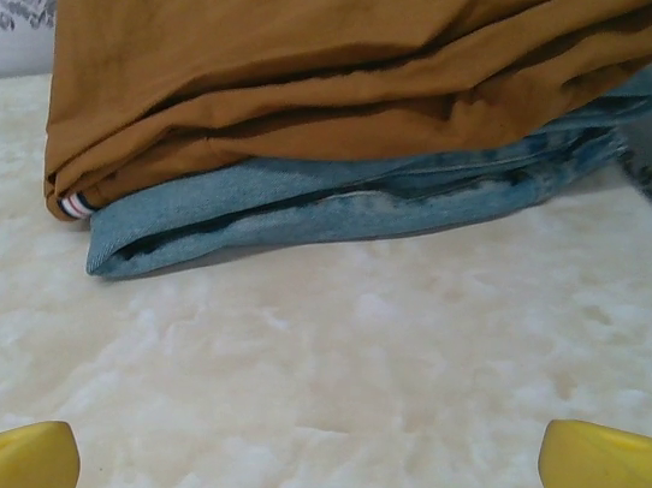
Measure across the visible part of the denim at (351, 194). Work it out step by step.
Real span ≈ 32.3 cm
Edges: (88, 254), (619, 134)
Apparent span = √((619 − 88)² + (254 − 134)²) = 544 px
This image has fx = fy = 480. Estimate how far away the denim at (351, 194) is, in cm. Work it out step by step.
Distance = focal length × real span / apparent span = 480 × 32.3 / 544 = 28.5 cm
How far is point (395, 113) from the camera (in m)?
0.24
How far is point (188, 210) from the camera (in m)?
0.24
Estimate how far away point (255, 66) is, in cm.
24.2
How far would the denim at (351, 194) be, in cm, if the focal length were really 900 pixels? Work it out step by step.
Distance = focal length × real span / apparent span = 900 × 32.3 / 544 = 53.4 cm
